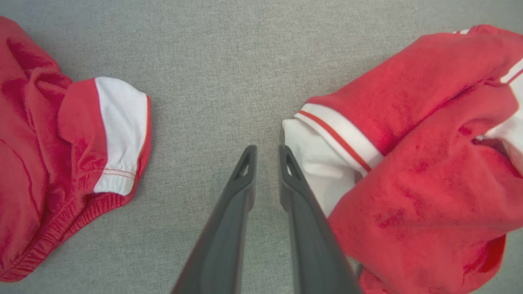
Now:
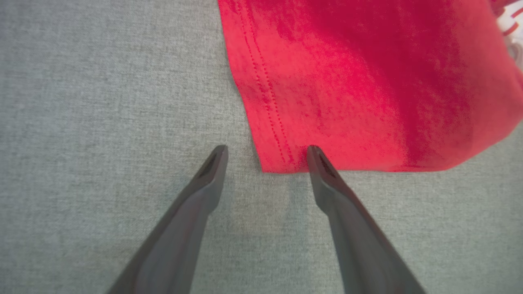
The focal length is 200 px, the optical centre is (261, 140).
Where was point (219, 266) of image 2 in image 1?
out of view
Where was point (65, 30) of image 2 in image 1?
[157, 245]
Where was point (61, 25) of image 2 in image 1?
[153, 242]
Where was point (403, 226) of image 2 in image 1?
out of view
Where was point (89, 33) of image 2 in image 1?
[173, 244]
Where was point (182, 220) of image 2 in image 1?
on the gripper
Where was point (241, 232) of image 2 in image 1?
out of view
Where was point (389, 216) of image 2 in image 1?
out of view
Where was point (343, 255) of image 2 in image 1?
on the gripper
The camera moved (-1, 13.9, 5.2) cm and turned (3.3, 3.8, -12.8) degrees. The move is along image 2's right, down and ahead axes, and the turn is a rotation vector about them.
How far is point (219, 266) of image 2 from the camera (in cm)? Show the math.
Match in image 1: out of view, so can't triangulate
Estimated depth ≈ 10.8 cm
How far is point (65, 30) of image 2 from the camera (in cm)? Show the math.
Match in image 1: (157, 245)
Lens distortion: too large to triangulate
Estimated depth ≈ 10.5 cm
